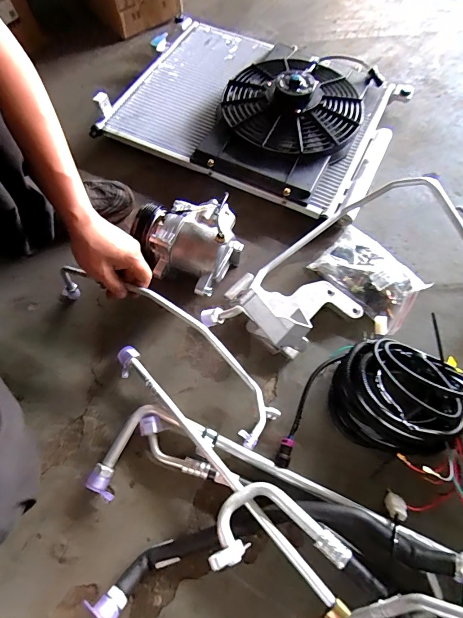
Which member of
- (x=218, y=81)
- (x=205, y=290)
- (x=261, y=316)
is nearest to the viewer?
(x=261, y=316)

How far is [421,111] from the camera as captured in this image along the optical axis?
780 mm

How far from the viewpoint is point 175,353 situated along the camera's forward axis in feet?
1.861

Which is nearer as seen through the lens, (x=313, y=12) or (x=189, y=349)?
(x=189, y=349)

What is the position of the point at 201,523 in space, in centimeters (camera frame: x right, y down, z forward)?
(-3.9, 28.2, 46.2)

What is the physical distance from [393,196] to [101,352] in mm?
623

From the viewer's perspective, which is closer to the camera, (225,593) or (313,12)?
(225,593)

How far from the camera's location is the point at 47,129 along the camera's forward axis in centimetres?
41.3

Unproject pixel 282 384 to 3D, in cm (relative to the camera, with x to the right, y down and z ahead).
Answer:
(7.9, 11.7, 54.1)

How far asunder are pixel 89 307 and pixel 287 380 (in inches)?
14.03

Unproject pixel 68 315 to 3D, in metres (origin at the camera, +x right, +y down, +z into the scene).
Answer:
(-0.279, 0.012, 0.601)

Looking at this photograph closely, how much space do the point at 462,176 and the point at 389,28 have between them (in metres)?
0.524

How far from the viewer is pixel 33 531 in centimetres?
45.9

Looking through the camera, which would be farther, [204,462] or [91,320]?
[91,320]

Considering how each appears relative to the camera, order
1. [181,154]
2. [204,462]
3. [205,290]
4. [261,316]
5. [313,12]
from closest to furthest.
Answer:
[261,316]
[204,462]
[205,290]
[181,154]
[313,12]

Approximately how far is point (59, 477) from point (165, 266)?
0.340m

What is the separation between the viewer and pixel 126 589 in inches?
16.05

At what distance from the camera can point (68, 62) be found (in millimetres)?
809

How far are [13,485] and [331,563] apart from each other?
1.155 feet

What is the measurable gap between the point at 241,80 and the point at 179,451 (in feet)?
2.500

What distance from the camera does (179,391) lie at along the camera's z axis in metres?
0.542

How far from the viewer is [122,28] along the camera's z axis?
0.926 meters

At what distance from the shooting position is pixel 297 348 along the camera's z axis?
0.491 meters
